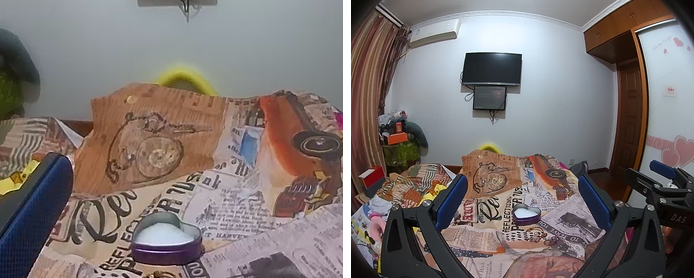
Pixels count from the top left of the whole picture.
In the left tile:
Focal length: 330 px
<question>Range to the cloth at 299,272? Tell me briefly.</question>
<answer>Roughly 39.0 centimetres from the viewpoint.</answer>
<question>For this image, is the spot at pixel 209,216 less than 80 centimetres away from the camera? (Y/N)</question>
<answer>Y</answer>
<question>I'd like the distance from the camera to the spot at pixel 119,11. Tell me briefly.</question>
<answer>Roughly 162.4 centimetres from the viewpoint.</answer>
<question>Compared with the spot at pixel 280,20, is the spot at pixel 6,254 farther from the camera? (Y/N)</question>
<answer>N</answer>
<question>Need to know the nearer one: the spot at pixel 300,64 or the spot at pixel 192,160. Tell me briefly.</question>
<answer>the spot at pixel 192,160</answer>
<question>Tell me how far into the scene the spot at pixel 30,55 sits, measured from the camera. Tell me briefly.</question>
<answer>183.5 centimetres.</answer>
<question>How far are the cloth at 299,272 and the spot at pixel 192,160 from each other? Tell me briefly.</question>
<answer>Best guess: 44.5 centimetres.</answer>
